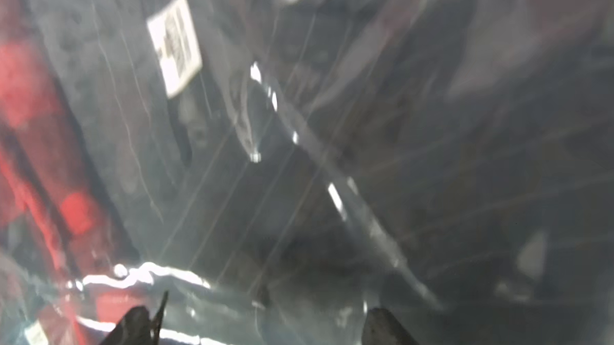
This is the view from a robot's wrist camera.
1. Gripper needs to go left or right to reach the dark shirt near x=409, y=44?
right
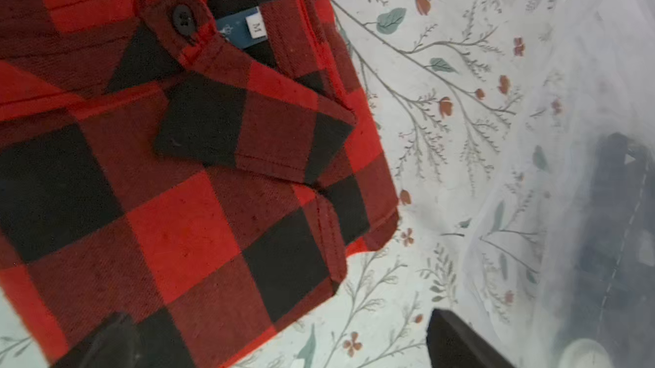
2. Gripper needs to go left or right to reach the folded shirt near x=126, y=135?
left
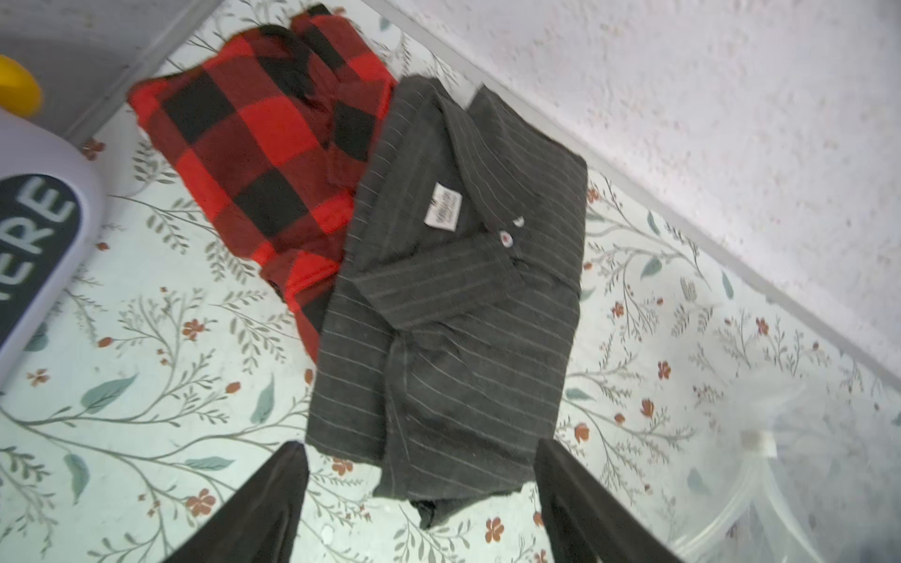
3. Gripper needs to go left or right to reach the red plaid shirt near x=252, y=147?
left
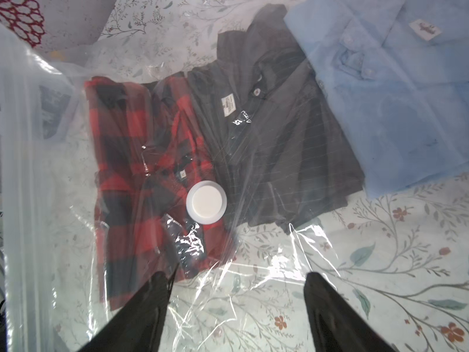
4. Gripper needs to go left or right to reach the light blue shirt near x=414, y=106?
right
